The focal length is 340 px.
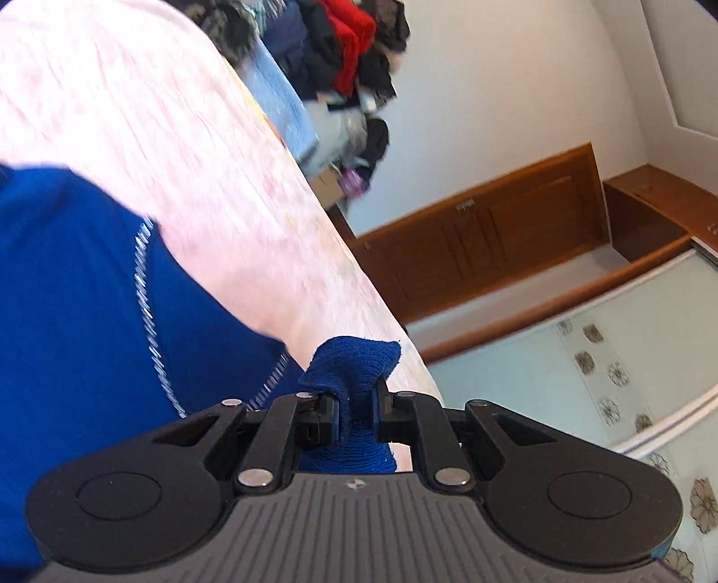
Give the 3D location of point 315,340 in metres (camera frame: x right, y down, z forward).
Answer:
(-0.050, 0.055, 0.439)

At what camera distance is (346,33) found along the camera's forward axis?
1140 mm

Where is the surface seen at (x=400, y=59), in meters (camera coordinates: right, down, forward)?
(0.286, -1.468, 1.672)

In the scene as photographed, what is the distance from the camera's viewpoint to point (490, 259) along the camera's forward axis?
2474 millimetres

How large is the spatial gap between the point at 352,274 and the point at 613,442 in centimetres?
105.8

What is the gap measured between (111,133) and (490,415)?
0.333 metres

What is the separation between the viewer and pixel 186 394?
0.722 feet

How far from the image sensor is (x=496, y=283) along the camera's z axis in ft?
8.507

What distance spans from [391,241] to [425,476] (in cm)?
244.6

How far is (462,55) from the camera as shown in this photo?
165.8cm

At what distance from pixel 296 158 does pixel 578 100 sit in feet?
7.410

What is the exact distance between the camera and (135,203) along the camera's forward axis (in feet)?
0.751

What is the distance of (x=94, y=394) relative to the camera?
0.497ft

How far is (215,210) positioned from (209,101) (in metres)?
0.186

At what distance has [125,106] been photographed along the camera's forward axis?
228 millimetres

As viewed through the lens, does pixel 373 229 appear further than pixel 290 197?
Yes

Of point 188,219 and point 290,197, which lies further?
point 290,197

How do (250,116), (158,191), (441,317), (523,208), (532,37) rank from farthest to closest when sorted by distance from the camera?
(441,317), (523,208), (532,37), (250,116), (158,191)

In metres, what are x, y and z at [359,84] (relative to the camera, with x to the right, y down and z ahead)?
(0.029, -1.114, 1.499)

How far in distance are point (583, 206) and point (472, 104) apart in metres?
1.208

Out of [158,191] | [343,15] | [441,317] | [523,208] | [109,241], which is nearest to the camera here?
[109,241]

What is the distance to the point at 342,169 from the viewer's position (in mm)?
1883

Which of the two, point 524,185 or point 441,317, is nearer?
point 524,185
